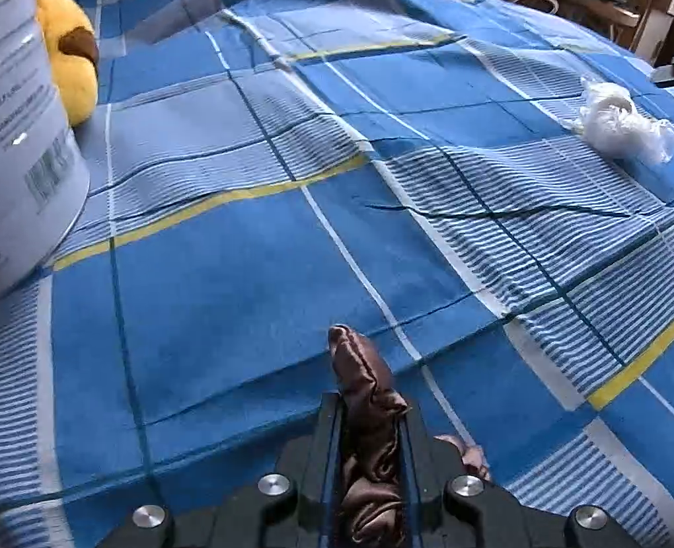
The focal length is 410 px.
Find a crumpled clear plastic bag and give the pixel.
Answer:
[625,125]

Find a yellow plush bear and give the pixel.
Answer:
(63, 24)

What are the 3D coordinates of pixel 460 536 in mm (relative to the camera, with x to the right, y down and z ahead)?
(22, 48, 60)

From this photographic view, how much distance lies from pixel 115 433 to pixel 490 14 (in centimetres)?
57.1

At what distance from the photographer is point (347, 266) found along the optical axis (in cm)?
16.0

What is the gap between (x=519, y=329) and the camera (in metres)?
0.139

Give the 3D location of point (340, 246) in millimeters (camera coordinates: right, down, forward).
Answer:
(1, -11, 166)

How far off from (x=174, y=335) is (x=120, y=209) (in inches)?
3.41

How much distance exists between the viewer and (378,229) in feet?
0.567

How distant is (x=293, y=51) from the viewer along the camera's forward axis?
0.297 m

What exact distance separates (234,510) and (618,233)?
8.44 inches

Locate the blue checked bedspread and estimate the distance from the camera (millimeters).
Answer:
(304, 183), 192 millimeters

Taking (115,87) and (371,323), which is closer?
(371,323)

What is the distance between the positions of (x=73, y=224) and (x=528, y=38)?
48.7 centimetres

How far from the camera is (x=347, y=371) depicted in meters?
0.108

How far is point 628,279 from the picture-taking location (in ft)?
0.516

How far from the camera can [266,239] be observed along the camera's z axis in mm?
168

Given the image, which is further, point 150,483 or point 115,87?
point 115,87

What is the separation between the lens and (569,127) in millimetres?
253

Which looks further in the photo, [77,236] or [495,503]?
[77,236]

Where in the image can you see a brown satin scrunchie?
(367, 437)
